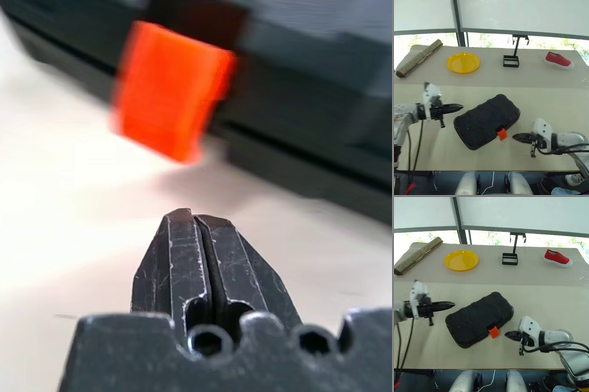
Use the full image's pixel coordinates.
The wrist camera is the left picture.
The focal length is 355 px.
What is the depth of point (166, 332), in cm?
5.0
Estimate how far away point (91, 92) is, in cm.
17.6
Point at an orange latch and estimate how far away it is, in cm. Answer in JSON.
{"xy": [170, 88], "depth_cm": 10.5}
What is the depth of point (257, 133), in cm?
12.8
